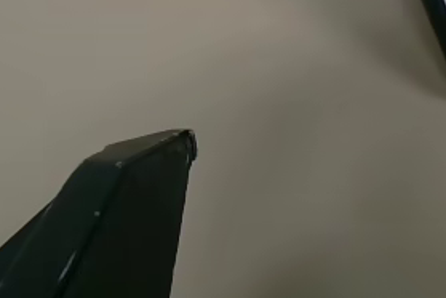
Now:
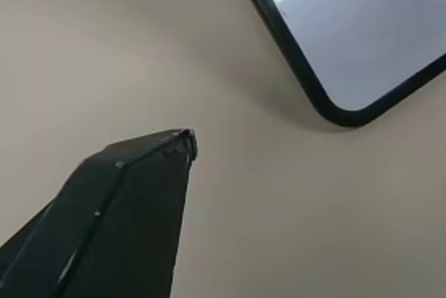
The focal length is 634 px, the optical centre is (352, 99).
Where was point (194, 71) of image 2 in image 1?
[323, 21]
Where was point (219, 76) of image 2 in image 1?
[349, 30]
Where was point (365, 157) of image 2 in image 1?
out of view
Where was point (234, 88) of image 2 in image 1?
[364, 45]
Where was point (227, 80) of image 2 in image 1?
[358, 36]
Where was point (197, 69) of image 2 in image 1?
[326, 20]
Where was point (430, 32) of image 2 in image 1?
out of view
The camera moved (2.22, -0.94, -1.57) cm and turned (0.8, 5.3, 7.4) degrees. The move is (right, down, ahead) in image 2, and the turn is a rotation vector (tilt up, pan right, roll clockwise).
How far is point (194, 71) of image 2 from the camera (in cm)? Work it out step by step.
Same point in image 1: (323, 21)
Lens distortion: small
With the camera's turn undone = (323, 21) rotated by (-0.8, -5.3, -7.4) degrees = (255, 37)
Disparity in x = 255 - 194 = 61 px
Pixels from centre = 255 - 352 = -97 px
Depth = (focal length * move right - pixels from centre * move ahead) / disparity = (634 * 2.22 - (-97) * (-1.57)) / 61 = (1407.48 - 152.29) / 61 = 1255.19 / 61 = 20.6 cm
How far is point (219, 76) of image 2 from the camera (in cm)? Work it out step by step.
Same point in image 1: (349, 30)
Lens distortion: small
With the camera's turn undone = (349, 30) rotated by (-0.8, -5.3, -7.4) degrees = (282, 43)
Disparity in x = 282 - 219 = 63 px
Pixels from centre = 282 - 352 = -70 px
Depth = (focal length * move right - pixels from centre * move ahead) / disparity = (634 * 2.22 - (-70) * (-1.57)) / 63 = (1407.48 - 109.9) / 63 = 1297.58 / 63 = 20.6 cm
